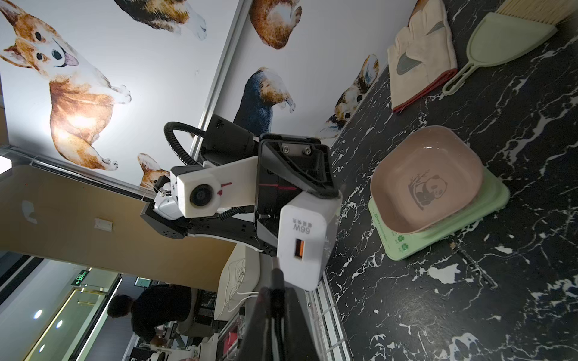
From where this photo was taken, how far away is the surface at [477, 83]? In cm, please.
34.0 cm
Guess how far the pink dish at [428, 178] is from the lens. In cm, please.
32.2 cm
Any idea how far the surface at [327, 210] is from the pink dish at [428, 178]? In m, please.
0.299 m
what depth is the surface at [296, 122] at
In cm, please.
71.2 cm
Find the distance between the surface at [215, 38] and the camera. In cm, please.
57.2 cm
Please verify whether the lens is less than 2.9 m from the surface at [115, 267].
Yes
